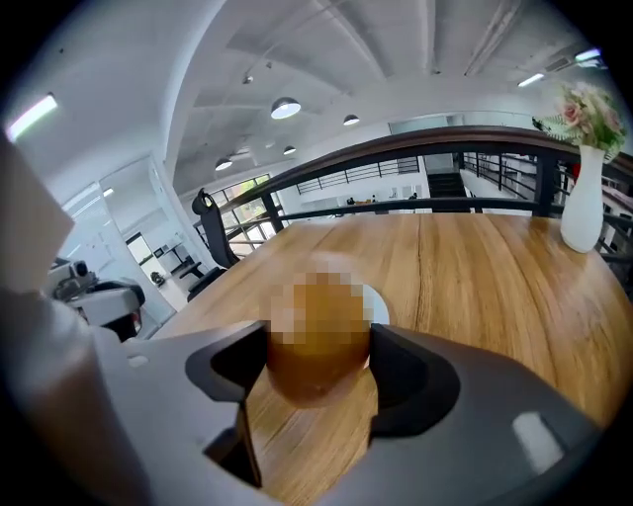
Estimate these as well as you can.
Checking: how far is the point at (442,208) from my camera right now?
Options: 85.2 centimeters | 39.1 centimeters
39.1 centimeters
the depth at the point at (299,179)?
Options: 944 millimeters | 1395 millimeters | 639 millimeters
639 millimeters
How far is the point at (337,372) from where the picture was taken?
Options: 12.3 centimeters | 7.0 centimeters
7.0 centimeters
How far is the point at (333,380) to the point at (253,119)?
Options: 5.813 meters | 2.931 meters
5.813 meters
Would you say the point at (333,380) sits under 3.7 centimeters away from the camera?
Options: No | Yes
No
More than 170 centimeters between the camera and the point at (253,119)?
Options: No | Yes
Yes
